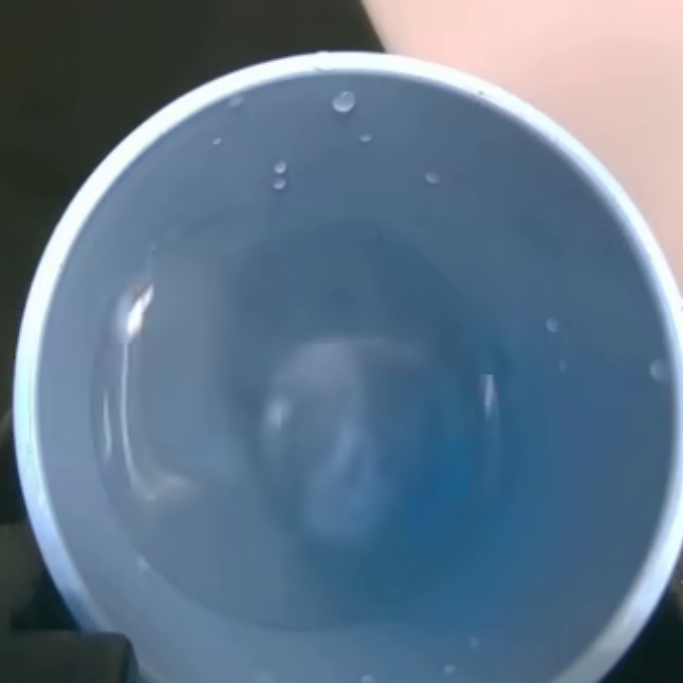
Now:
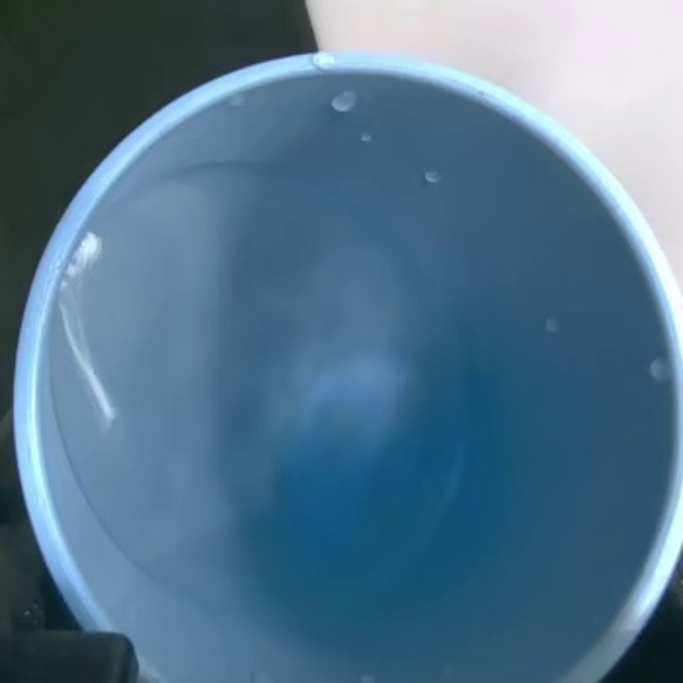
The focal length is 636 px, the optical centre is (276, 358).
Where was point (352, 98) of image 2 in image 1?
on the gripper
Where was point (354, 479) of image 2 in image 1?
[317, 291]
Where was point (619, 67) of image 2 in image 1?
out of view
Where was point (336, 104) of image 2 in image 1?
on the gripper
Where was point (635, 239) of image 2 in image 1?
on the gripper
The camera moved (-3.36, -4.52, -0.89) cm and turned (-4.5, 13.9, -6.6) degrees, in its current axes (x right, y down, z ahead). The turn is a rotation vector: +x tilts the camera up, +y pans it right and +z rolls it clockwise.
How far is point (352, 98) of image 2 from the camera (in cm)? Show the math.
Match in image 1: it moves with the camera, so can't triangulate
Depth ≈ 8.2 cm
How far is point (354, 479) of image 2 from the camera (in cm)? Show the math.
Match in image 1: (317, 291)
Lens distortion: small
Without the rotation = (317, 291) rotated by (4.5, -13.9, 6.6) degrees = (172, 235)
Disparity in y = 235 - 479 = -244 px
Pixels from centre = 235 - 358 = -123 px
Depth = (focal length · move down - pixels from centre · move ahead) / disparity = (636 · (-4.52) - (-123) · (-0.89)) / (-244) = (-2874.72 - 109.47) / (-244) = -2984.19 / (-244) = 12.2 cm
